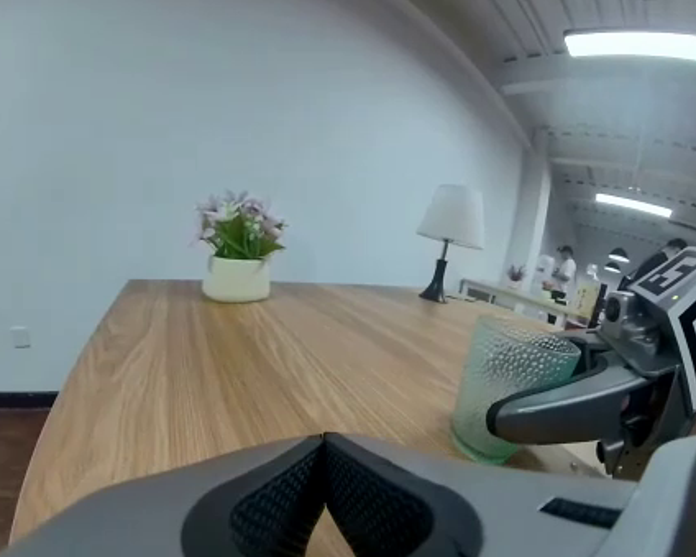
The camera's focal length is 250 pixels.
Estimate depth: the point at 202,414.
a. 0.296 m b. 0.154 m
b

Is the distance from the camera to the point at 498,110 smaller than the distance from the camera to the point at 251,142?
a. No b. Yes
a

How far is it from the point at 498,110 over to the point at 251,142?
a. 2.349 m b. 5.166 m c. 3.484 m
a

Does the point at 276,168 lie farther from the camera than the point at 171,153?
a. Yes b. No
a

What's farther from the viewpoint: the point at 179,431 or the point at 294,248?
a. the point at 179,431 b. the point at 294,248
b

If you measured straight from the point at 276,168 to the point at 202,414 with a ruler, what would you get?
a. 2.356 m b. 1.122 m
b

